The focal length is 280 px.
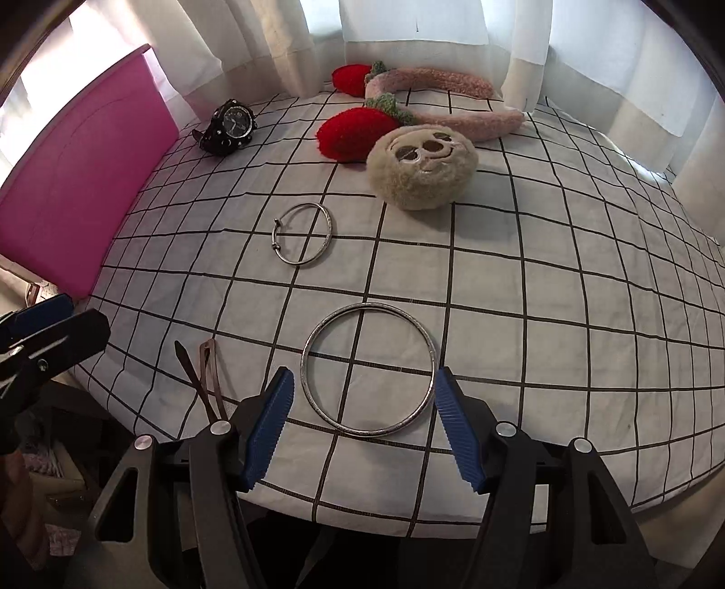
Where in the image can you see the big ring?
[368, 369]

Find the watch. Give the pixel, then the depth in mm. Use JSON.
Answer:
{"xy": [229, 128], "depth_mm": 218}

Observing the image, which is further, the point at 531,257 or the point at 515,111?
the point at 515,111

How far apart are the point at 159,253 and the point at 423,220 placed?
23.3 centimetres

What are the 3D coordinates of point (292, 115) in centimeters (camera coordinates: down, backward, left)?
(-22.4, -25.6, 8.2)

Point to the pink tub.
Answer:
(86,190)

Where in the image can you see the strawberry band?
(477, 126)

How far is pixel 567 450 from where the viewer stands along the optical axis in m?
0.061

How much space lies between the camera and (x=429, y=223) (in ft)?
0.566

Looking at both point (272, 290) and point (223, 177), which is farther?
point (223, 177)

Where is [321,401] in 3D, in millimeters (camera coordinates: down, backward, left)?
(48, -140, 22)

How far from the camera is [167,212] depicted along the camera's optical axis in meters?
0.229

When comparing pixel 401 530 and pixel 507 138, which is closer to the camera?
pixel 401 530

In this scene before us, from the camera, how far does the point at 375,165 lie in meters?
0.153

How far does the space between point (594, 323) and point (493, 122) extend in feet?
0.600

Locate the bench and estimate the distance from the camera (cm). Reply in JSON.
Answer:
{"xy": [521, 295], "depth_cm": 14.6}

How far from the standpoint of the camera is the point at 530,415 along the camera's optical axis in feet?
0.395

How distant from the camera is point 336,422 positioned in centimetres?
13.4

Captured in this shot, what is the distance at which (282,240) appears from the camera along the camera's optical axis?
185mm

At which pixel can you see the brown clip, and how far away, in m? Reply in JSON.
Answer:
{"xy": [204, 378], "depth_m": 0.152}

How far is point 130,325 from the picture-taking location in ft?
0.589

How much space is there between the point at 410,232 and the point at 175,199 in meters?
0.253

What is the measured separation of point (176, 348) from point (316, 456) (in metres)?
0.120
